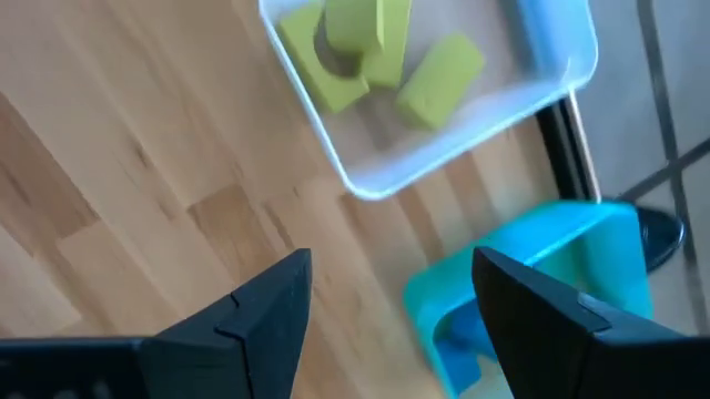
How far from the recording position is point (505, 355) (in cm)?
8.7

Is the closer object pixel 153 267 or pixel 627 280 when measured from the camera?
pixel 153 267

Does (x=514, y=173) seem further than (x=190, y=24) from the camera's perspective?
Yes

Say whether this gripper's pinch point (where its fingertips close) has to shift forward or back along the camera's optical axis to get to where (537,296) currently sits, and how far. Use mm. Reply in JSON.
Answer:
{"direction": "back", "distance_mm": 37}

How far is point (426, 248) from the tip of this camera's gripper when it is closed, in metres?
0.196

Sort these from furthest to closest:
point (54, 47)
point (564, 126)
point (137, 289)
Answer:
point (564, 126), point (137, 289), point (54, 47)

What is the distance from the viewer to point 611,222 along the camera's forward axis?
0.944 feet

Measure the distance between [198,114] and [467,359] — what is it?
27.5cm

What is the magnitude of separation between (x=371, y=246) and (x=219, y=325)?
0.225 meters

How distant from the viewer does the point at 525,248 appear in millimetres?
261

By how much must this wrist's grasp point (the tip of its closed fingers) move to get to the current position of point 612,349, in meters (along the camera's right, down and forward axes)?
(0.028, 0.004, -0.055)

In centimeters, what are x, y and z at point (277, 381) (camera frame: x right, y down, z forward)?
(-1.7, 3.8, 7.6)

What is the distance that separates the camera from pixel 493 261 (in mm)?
93

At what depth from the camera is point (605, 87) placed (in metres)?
1.210

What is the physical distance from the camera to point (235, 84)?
0.763 feet

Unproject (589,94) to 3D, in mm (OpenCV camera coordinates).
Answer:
(752, -349, 1170)

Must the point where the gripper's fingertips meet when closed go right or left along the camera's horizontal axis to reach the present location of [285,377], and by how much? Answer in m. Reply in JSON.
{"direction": "left", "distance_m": 0.028}

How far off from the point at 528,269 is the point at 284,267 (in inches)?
2.35

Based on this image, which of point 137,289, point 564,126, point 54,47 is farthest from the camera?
point 564,126

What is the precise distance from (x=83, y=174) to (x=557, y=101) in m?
0.352

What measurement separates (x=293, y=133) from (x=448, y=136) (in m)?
0.121

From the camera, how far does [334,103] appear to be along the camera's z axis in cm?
24.6

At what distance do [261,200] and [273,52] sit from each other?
99 mm

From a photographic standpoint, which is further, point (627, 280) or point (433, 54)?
point (627, 280)

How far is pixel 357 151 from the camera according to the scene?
0.873 ft

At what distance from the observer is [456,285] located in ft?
0.828

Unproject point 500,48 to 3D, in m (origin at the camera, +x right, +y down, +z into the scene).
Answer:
(0.110, -0.120, 0.281)
